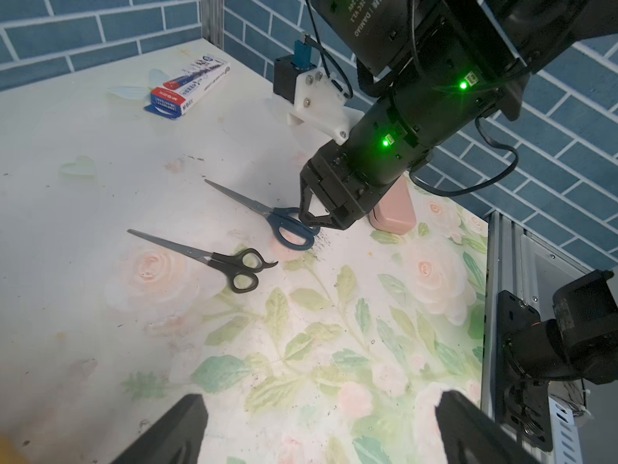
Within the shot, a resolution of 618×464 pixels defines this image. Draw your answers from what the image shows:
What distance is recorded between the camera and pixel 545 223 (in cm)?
49.4

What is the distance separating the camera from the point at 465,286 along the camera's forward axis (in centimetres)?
39.4

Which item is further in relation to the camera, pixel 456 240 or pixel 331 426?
pixel 456 240

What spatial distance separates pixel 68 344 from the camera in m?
0.224

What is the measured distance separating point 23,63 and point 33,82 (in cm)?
2.2

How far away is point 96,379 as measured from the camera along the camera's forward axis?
0.707 feet

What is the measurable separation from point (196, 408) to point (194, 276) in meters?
0.218

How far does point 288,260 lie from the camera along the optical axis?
1.078 ft

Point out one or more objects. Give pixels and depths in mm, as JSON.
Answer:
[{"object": "blue-handled scissors", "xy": [283, 229], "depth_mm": 350}, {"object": "black-handled scissors", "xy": [235, 265], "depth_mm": 300}, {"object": "white-and-blue carton", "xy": [187, 88], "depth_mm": 434}]

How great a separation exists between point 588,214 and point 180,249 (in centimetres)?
67.6

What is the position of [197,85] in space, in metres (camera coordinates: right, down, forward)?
(-0.183, -0.226, 0.452)

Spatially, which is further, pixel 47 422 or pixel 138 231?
pixel 138 231

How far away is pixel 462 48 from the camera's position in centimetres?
14.1

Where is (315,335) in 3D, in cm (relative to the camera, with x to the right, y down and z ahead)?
(0.8, 10.9, 28.5)

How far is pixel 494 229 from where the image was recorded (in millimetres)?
493

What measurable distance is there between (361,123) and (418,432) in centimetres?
29.2

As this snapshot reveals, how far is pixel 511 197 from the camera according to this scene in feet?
1.634

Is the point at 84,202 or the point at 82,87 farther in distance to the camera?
the point at 82,87
